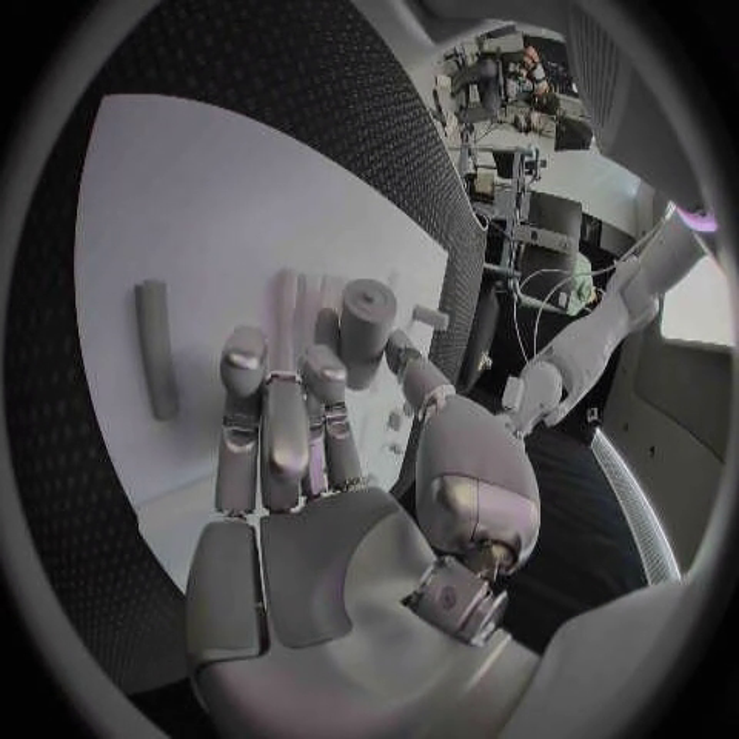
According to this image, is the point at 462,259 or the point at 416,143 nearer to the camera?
the point at 416,143

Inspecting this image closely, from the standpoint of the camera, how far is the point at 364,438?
24.8 centimetres

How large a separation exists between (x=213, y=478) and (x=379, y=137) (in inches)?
9.87

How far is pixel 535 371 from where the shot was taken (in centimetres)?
30.8

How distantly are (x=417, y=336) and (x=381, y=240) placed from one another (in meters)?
0.139

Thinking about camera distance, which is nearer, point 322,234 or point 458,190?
point 322,234

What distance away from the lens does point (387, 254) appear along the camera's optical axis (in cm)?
18.4

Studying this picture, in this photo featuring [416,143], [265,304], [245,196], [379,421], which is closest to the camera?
[245,196]

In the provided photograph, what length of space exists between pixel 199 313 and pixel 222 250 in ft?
0.093

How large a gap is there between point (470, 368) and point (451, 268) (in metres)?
1.134

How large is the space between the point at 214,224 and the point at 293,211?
47 millimetres

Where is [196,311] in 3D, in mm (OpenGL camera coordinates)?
(-85, 23, -82)

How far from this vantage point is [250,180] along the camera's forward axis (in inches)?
3.21

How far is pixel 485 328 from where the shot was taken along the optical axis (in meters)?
1.314

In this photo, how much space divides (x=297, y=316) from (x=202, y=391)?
6.7 cm

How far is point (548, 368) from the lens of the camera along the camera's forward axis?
0.957 ft

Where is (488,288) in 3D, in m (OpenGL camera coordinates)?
(0.827, 0.425, -1.194)

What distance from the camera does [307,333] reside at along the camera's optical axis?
131 mm

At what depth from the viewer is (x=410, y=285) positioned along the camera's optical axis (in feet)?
0.760

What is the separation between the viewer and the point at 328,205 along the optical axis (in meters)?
0.123

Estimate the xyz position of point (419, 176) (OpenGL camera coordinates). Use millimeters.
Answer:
(64, 179, -196)

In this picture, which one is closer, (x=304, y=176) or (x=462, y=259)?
(x=304, y=176)

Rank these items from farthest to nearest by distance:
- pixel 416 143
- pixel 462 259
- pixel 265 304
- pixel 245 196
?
1. pixel 462 259
2. pixel 416 143
3. pixel 265 304
4. pixel 245 196
